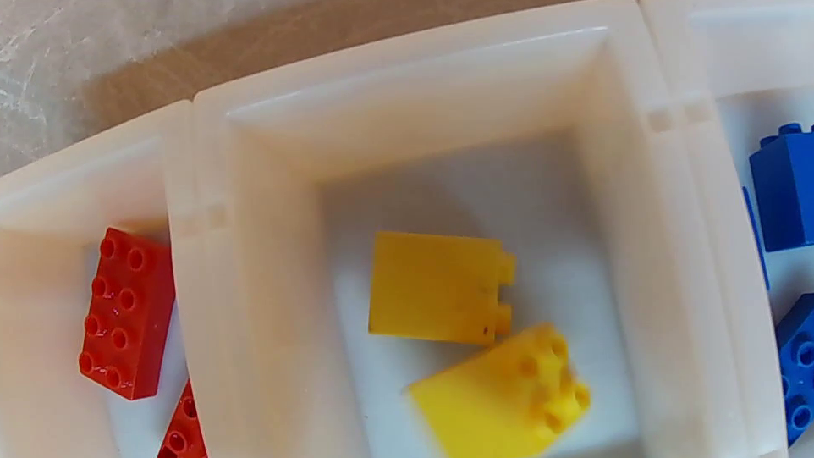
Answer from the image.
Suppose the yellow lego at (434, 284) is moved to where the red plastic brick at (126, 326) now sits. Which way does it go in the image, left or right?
left
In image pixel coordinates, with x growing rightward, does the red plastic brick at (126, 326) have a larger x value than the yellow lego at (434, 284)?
no
